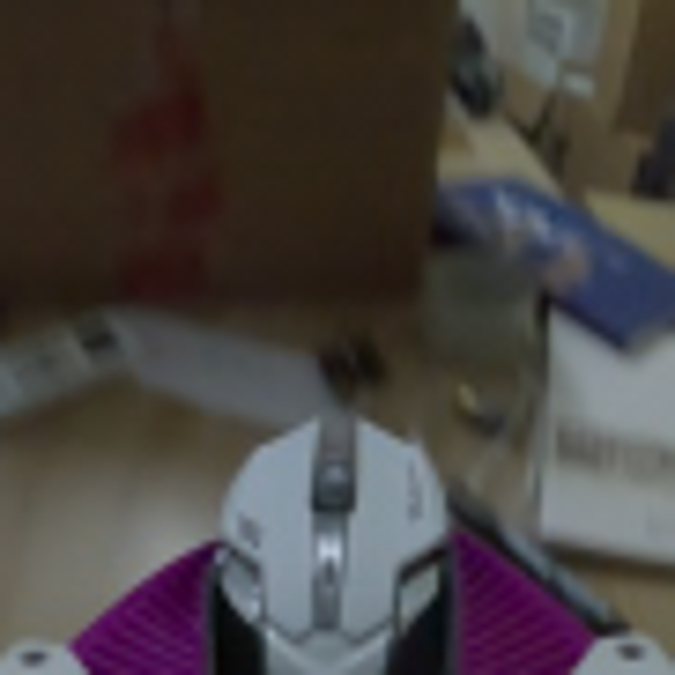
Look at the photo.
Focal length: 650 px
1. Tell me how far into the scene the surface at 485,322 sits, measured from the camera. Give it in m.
0.47 m
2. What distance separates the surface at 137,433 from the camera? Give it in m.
0.41 m
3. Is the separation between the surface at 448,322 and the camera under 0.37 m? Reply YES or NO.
NO
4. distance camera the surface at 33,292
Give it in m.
0.51 m
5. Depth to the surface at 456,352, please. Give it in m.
0.49 m
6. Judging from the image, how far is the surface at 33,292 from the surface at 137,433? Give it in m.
0.19 m
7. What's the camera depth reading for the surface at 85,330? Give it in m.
0.47 m
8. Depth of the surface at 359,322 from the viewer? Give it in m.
0.53 m
